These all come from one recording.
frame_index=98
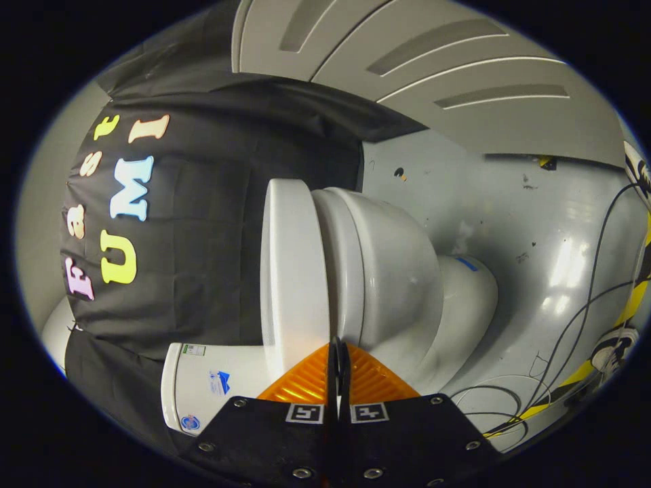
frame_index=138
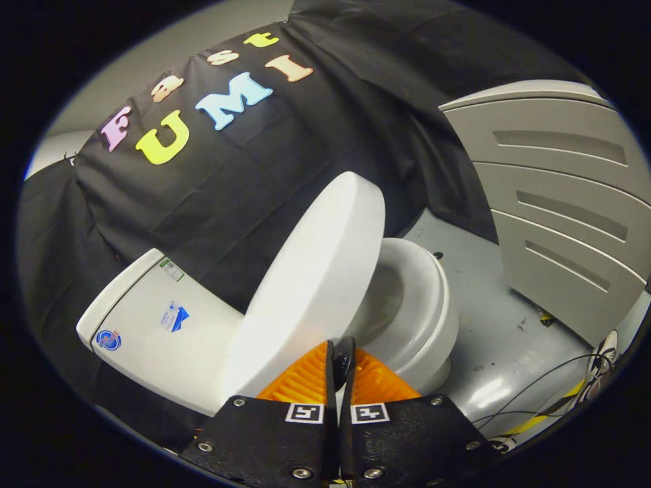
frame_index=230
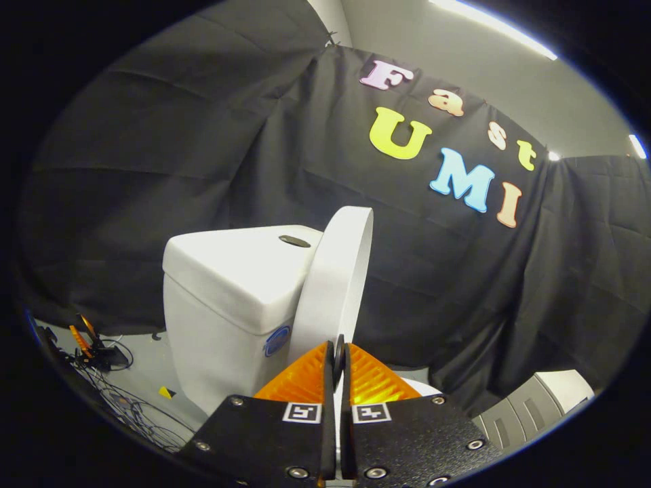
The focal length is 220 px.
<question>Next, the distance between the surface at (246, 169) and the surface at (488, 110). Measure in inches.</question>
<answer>Straight line: 65.6in.</answer>
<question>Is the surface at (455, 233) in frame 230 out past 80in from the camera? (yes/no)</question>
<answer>No.</answer>
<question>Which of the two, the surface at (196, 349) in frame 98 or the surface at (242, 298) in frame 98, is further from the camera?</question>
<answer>It would be the surface at (242, 298) in frame 98.</answer>
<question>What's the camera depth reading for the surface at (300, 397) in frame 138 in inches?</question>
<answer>Estimated at 2.9in.</answer>
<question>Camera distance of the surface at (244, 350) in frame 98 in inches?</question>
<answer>Estimated at 19.4in.</answer>
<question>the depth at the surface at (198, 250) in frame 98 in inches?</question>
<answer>It's 35.1in away.</answer>
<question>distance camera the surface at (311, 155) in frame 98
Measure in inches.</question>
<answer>About 37.7in.</answer>
